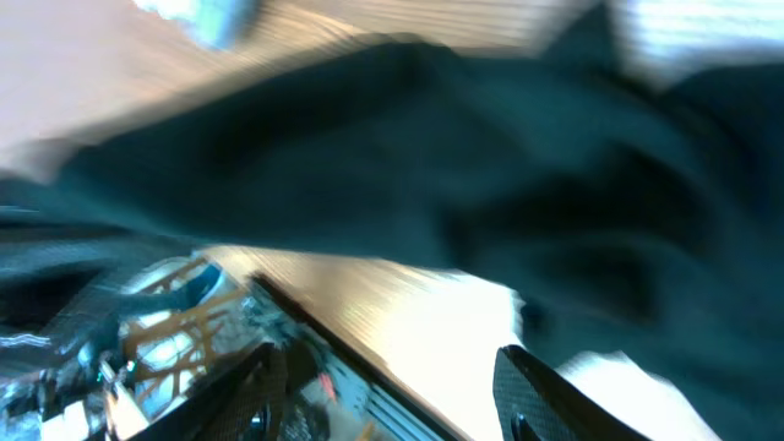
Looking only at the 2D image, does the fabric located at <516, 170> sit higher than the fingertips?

yes

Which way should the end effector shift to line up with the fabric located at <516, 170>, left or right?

right

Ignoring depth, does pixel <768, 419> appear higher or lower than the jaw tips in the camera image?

lower

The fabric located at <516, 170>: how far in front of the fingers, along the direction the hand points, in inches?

7.3 inches

